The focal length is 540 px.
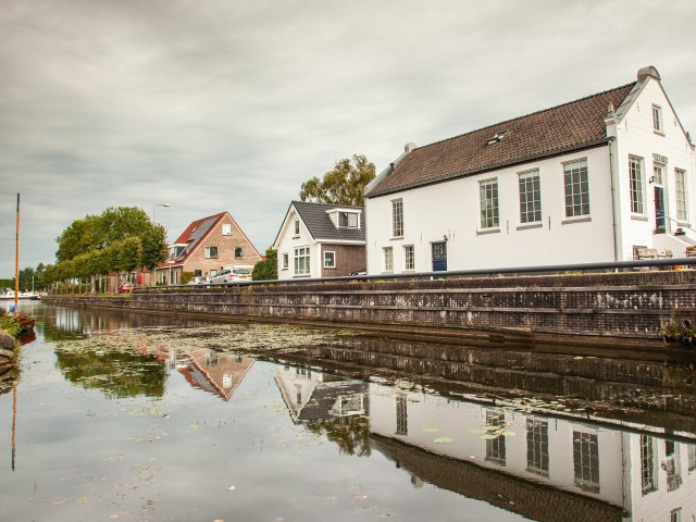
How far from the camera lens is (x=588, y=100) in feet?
74.4

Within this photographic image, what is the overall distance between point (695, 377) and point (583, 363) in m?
2.09

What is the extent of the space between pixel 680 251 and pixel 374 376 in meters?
15.3

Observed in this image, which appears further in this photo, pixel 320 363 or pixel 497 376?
pixel 320 363

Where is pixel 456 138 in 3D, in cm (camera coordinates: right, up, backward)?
(573, 646, -2870)

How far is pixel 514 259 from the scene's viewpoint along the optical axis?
73.4 feet

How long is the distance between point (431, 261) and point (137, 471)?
2230 cm

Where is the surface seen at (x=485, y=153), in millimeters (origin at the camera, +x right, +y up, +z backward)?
(6284, 4883, -24751)

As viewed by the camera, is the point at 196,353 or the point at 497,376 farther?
the point at 196,353

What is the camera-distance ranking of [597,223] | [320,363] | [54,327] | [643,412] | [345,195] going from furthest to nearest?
[345,195], [54,327], [597,223], [320,363], [643,412]

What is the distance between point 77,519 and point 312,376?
5941 mm

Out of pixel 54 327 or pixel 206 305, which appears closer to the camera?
pixel 54 327

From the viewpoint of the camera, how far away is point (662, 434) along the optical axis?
5.38 meters

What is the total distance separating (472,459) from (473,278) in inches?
481

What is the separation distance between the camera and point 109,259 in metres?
63.5

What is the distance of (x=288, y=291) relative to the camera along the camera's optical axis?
85.7 ft

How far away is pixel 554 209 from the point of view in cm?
2110

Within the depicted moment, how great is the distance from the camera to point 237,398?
7962mm

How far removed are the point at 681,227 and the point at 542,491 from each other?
2102cm

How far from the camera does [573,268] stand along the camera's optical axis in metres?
13.7

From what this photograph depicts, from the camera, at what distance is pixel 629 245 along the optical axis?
1910cm

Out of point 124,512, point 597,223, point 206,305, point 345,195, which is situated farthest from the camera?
point 345,195

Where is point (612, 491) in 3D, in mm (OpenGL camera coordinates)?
(2013, -1747, -4112)
